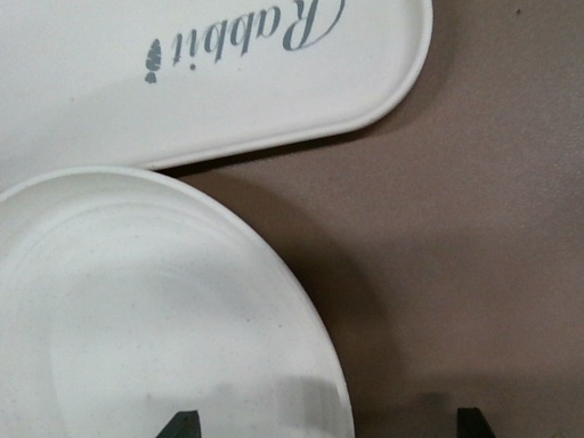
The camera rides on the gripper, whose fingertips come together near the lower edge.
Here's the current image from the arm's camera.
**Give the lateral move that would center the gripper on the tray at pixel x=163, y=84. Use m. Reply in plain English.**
About 0.067 metres left.

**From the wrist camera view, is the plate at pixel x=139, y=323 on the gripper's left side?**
Yes

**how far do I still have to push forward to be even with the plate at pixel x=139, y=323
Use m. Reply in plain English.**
Roughly 0.031 metres.

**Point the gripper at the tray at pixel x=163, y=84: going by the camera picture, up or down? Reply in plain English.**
Up.

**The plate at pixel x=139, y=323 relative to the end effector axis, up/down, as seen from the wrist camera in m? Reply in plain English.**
Approximately 0.028 metres up.

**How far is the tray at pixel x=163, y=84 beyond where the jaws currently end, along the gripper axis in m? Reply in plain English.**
Still 0.027 metres.

